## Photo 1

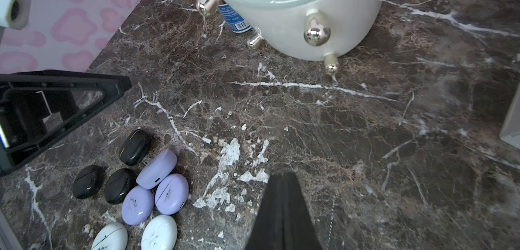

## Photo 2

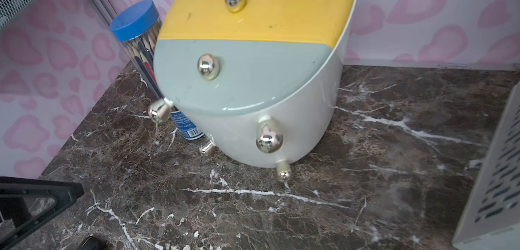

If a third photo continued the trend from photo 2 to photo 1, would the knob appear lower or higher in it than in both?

Higher

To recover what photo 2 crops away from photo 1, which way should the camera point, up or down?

Down

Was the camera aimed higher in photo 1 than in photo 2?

No

